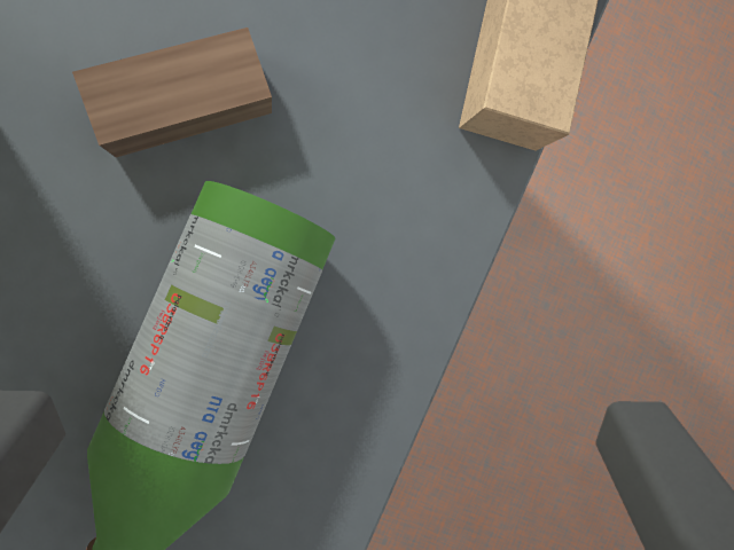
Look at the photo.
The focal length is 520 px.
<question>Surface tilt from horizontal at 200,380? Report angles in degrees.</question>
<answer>~3 degrees</answer>
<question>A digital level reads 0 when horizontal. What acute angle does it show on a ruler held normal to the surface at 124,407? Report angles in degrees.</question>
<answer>~47 degrees</answer>
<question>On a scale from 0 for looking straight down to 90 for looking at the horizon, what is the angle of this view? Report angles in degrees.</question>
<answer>~10 degrees</answer>
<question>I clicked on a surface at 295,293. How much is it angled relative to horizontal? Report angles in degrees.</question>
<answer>~48 degrees</answer>
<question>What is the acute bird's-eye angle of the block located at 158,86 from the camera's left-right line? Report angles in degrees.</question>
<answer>~19 degrees</answer>
